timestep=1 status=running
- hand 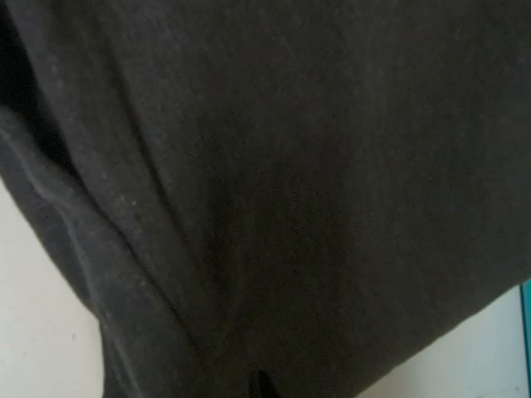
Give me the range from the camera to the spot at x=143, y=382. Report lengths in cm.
Roughly 7.9 cm from the viewpoint.
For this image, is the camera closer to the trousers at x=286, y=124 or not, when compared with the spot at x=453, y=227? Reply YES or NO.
YES
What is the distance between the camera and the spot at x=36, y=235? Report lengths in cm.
I'd estimate 10.1 cm.
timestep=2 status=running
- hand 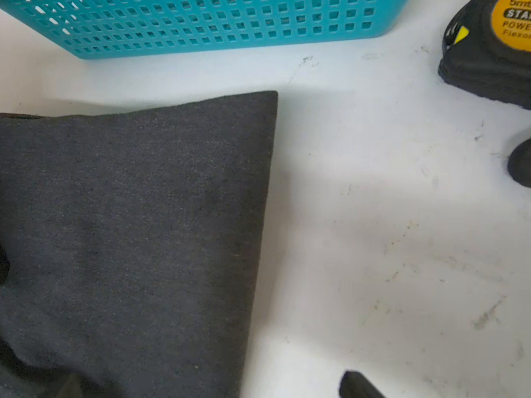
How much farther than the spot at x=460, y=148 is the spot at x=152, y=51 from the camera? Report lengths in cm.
It's 4.7 cm deeper.
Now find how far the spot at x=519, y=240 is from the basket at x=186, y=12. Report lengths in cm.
Straight line: 23.4 cm.
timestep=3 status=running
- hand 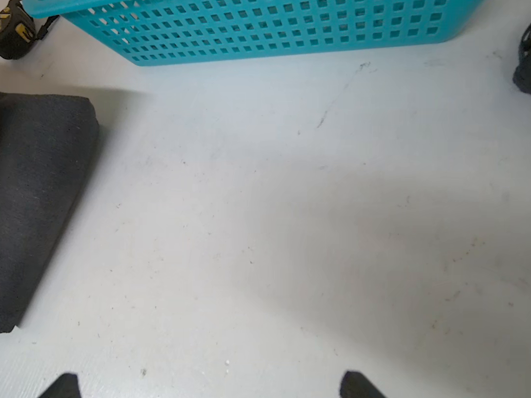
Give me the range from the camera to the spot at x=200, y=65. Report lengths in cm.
Its depth is about 29.6 cm.
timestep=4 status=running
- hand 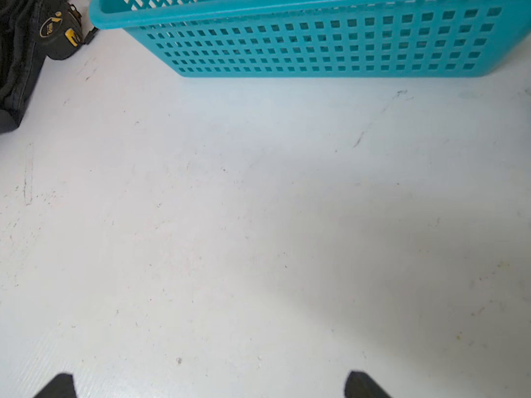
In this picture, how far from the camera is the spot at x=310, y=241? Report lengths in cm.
Looks like 25.2 cm.
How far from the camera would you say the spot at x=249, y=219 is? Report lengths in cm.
About 26.8 cm from the camera.
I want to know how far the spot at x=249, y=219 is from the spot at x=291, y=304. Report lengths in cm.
Around 6.9 cm.
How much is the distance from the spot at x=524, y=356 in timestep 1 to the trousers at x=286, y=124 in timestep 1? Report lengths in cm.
Roughly 31.3 cm in a straight line.
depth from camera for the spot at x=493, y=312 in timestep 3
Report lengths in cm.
The depth is 19.3 cm.
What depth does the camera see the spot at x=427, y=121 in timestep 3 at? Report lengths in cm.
Looks like 23.5 cm.
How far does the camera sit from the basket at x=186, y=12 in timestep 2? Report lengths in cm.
Approximately 22.0 cm.
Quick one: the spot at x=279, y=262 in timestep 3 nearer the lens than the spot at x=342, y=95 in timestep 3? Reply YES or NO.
YES
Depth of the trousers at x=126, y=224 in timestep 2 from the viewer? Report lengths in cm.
About 18.6 cm from the camera.
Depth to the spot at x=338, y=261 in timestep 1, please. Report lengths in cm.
Approximately 14.4 cm.
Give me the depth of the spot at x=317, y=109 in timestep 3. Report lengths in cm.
Roughly 25.5 cm from the viewpoint.
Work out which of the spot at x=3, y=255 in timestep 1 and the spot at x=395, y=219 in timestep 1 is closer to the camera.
The spot at x=3, y=255 in timestep 1 is in front.
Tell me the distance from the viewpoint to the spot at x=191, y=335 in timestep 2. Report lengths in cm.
I'd say 17.4 cm.
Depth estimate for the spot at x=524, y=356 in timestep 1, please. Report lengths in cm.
About 31.1 cm from the camera.
